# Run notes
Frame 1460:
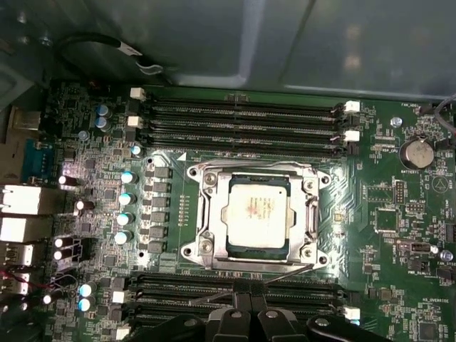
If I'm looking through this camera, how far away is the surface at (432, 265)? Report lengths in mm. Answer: 197 millimeters
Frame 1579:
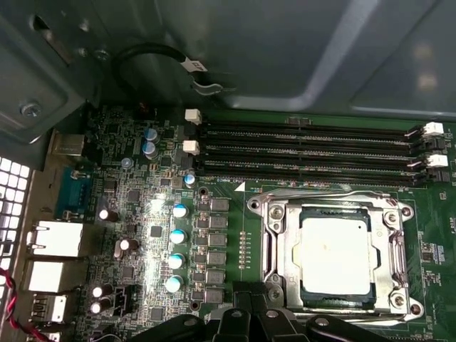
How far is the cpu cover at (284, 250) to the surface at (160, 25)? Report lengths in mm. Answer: 132 millimeters
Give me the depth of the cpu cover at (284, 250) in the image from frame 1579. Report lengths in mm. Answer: 162 millimeters
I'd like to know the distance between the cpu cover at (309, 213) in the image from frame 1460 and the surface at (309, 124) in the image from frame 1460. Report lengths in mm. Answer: 63 millimeters
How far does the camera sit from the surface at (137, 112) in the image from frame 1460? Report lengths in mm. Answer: 192 millimeters
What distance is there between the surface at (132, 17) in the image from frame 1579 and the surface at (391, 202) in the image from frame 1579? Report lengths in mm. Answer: 173 millimeters
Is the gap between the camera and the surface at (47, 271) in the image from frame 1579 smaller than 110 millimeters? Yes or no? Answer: no
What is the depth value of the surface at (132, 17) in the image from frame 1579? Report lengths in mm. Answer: 120 millimeters
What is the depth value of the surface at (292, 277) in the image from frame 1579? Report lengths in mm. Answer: 159 millimeters
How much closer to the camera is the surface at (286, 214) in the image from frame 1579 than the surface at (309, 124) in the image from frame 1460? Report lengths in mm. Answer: 35 millimeters
